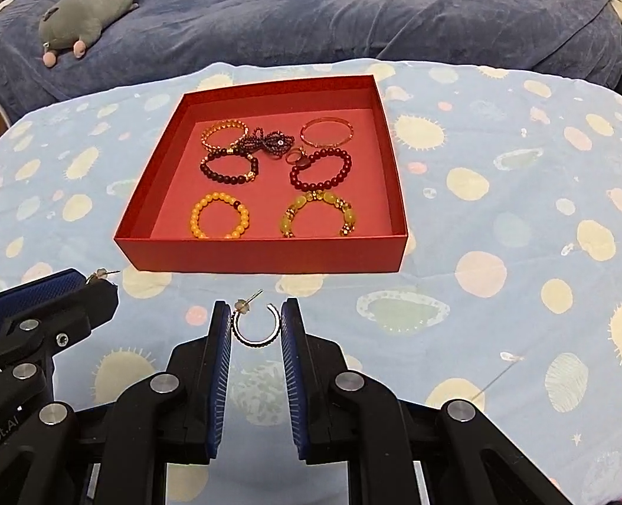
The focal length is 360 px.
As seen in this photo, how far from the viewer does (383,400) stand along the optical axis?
7.7cm

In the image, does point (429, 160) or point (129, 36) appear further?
point (129, 36)

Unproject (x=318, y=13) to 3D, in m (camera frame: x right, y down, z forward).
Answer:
(0.041, -0.614, 0.806)

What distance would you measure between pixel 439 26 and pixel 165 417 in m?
1.017

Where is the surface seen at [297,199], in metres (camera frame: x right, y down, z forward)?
(-0.012, -0.050, 0.348)

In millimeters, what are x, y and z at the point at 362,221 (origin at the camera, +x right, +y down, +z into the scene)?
(47, -28, 332)

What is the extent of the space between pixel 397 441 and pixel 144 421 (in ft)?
0.166

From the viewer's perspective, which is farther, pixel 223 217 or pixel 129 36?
pixel 129 36

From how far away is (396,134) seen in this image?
0.397m

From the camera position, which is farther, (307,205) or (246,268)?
(307,205)

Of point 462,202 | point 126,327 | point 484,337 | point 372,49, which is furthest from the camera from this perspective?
point 372,49

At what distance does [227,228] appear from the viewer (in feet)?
1.120

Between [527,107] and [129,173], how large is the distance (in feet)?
1.780

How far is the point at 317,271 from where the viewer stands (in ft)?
0.991

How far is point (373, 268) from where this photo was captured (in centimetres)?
29.4

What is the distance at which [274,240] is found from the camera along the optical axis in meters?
0.268

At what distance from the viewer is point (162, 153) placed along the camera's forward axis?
1.198ft

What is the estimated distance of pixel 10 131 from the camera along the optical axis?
0.555 m

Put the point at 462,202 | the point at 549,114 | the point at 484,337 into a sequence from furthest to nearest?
the point at 549,114
the point at 462,202
the point at 484,337

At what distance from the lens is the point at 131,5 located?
103.1 centimetres

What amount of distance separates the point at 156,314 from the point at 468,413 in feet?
0.920

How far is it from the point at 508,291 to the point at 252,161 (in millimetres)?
289

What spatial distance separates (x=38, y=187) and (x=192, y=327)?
36.1 centimetres
